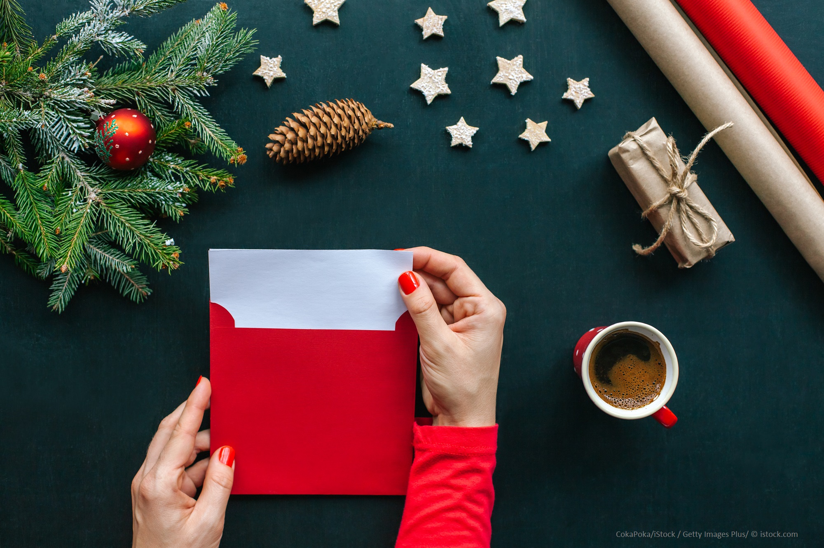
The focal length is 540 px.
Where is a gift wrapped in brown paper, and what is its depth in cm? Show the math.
Location: (670, 193)
Edges: (634, 131), (705, 258)
Apparent size = sqrt((705 - 634)^2 + (258 - 131)^2) = 145 px
Physical size ≈ 11.7 cm
Distance from the camera = focal length * physical size / apparent size = 540 * 11.7 / 145 = 43.6 cm
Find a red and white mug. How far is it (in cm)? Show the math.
Location: (652, 405)
Edges: (583, 334), (677, 418)
Apparent size = sqrt((677 - 583)^2 + (418 - 334)^2) = 126 px
Physical size ≈ 9.7 cm
Distance from the camera = focal length * physical size / apparent size = 540 * 9.7 / 126 = 41.6 cm
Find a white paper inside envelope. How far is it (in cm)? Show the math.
Location: (309, 288)
Edges: (210, 285), (398, 291)
Apparent size = sqrt((398 - 210)^2 + (291 - 285)^2) = 188 px
Physical size ≈ 14.7 cm
Distance from the camera = focal length * physical size / apparent size = 540 * 14.7 / 188 = 42.2 cm
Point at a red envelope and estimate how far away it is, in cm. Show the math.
Location: (313, 406)
Edges: (212, 386), (410, 426)
Apparent size = sqrt((410 - 212)^2 + (426 - 386)^2) = 202 px
Physical size ≈ 16.3 cm
Distance from the camera = focal length * physical size / apparent size = 540 * 16.3 / 202 = 43.6 cm
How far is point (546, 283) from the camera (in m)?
0.46
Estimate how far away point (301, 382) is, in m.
0.43
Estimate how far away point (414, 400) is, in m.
0.44
